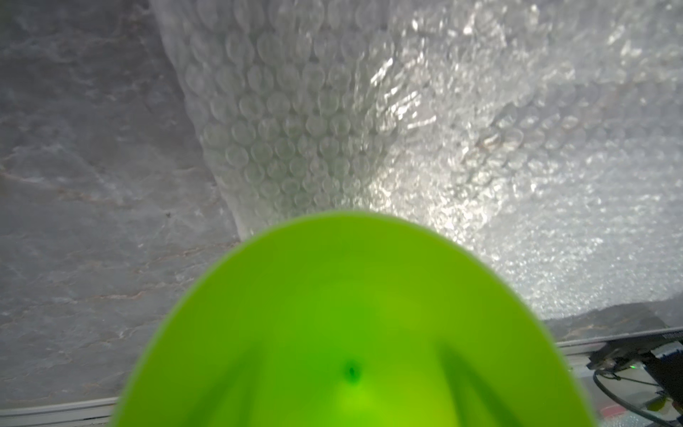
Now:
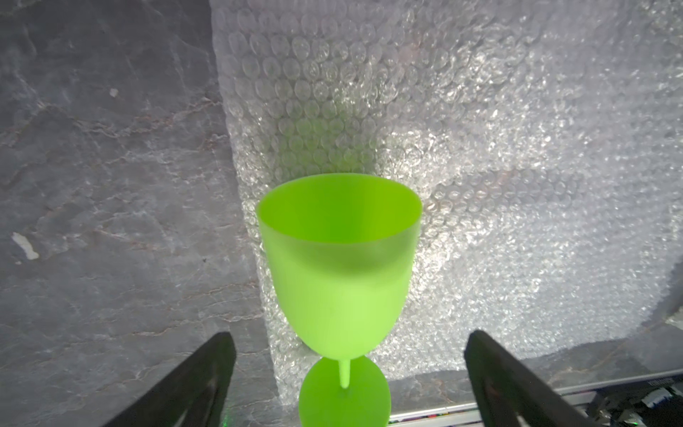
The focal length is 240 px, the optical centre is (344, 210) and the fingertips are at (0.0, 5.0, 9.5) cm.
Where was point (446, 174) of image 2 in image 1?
[527, 86]
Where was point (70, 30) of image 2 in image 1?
out of view
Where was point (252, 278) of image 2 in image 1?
[236, 237]
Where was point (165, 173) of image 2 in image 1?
[71, 81]
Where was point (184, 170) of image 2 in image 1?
[102, 77]
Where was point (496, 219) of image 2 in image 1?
[580, 160]
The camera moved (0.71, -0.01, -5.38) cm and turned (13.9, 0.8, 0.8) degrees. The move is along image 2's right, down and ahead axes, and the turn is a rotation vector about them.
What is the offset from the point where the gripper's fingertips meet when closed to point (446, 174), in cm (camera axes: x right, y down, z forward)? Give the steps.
In image 1: (527, 86)
Lens distortion: small
Without the rotation = (527, 86) rotated by (-13.9, -0.8, -0.8) degrees = (505, 151)
Parallax in x = 505 − 446 = 59 px
Pixels from centre = 505 − 344 = 161 px
Depth = (focal length × move right − pixels from centre × move ahead) / parallax = (240 × 0.71 − 161 × (-5.38)) / 59 = (170.4 − (-866.18)) / 59 = 1036.58 / 59 = 17.6 cm
Right of the camera = (x − centre x) × depth / focal length = (446 − 344) × 17.6 / 240 = 7.5 cm
Down from the camera = (y − centre y) × depth / focal length = (174 − 210) × 17.6 / 240 = -2.6 cm
Offset = (right, down, depth) − fingertips = (7.5, -2.6, 17.6) − (0.0, 5.0, 9.5) = (7.5, -7.6, 8.1) cm
Is that point where the fingertips would close? no
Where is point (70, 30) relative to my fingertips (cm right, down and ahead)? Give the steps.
In image 1: out of view, so can't triangulate
Depth by eye ≈ 12.0 cm
Right of the camera ≈ -13.8 cm
Down from the camera ≈ -8.5 cm
Offset = (right, down, depth) − fingertips = (-13.8, -8.5, 12.0) − (0.0, 5.0, 9.5) = (-13.8, -13.5, 2.5) cm
Is that point where the fingertips would close? no
